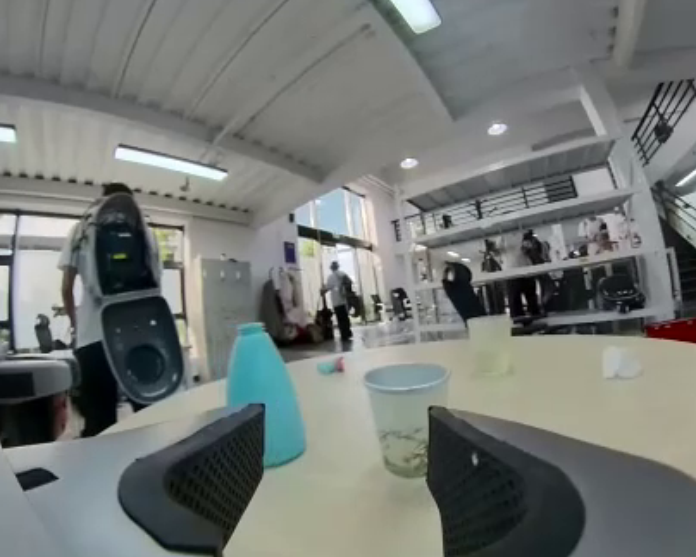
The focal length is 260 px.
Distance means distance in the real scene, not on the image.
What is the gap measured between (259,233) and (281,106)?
298.0cm

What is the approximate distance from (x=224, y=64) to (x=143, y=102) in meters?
0.874

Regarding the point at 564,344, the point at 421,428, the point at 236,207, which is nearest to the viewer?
the point at 421,428

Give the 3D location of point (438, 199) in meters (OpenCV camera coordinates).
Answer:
(0.899, -0.788, 2.462)

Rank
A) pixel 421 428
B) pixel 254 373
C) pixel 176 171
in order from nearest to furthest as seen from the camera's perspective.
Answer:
pixel 421 428
pixel 254 373
pixel 176 171

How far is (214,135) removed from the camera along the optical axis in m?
2.336

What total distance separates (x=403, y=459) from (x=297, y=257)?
5304 mm

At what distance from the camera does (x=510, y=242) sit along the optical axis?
2546mm

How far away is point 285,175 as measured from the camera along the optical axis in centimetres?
358.3

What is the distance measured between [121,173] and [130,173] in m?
0.119

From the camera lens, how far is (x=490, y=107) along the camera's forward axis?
2239 mm

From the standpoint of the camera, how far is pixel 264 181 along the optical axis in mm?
3689

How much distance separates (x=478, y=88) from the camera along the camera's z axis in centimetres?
217.5

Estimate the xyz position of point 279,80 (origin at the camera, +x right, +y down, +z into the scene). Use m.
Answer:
(-0.582, -1.737, 1.917)

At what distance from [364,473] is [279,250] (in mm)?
5288

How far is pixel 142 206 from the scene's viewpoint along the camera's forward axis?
10.350ft

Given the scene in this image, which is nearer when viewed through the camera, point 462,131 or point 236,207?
point 462,131

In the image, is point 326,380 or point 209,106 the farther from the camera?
point 209,106

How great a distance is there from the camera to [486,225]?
6.431 feet

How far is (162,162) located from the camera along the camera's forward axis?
2.157m

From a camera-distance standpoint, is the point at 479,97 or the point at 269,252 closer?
the point at 479,97

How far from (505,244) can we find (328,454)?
2944mm

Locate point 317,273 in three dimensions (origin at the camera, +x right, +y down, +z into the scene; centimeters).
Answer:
(-65.3, -11.4, 561.1)
